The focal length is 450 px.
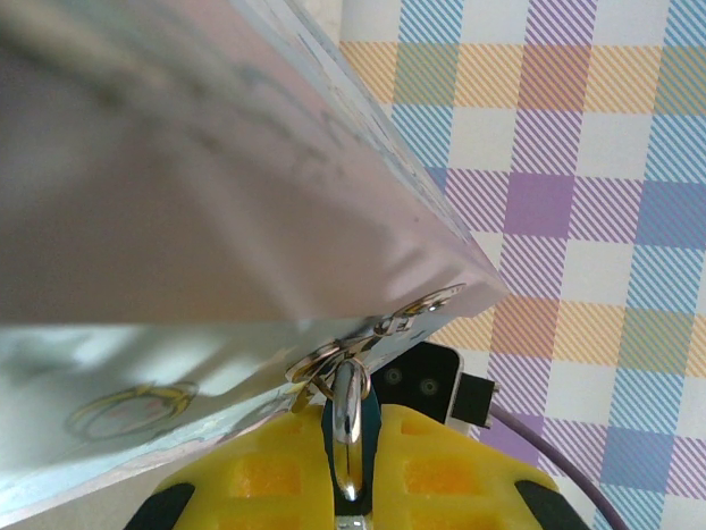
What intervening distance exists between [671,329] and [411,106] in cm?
48.5

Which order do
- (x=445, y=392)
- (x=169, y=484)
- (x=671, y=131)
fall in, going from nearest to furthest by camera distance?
(x=169, y=484) → (x=445, y=392) → (x=671, y=131)

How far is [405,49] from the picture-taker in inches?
25.60

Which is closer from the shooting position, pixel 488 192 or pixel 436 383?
pixel 436 383

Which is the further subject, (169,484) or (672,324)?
(672,324)

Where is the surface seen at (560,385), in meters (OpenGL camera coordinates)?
(0.303, -0.176, -0.651)

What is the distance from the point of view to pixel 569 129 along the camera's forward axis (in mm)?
622

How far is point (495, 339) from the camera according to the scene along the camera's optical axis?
26.04 inches

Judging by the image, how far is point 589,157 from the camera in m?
0.620

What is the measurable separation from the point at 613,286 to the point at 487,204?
0.210 metres

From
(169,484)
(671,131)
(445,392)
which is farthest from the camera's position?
(671,131)

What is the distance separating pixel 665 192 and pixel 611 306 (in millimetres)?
172

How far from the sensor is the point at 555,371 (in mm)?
651

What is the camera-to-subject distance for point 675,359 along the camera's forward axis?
622 mm

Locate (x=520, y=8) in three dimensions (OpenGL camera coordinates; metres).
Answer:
(0.235, 0.360, -0.620)

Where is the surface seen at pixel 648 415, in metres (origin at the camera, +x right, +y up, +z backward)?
(0.423, -0.216, -0.634)

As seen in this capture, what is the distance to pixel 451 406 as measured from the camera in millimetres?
214

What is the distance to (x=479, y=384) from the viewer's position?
0.720ft

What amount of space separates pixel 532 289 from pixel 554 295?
0.102 feet

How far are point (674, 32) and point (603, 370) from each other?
0.470 m

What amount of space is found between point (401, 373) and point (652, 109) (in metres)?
0.602

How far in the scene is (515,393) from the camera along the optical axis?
0.663 metres

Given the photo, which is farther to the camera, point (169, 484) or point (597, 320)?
point (597, 320)
